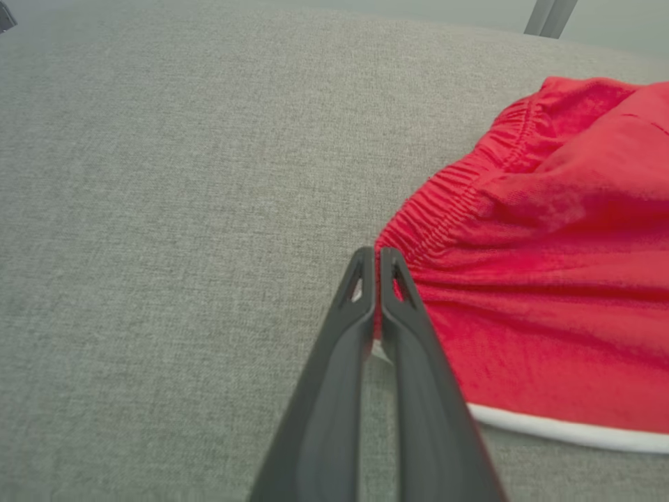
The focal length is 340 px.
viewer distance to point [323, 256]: 0.150 m
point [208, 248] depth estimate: 0.153 m
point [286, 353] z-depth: 0.130 m
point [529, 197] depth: 0.112 m
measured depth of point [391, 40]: 0.267 m
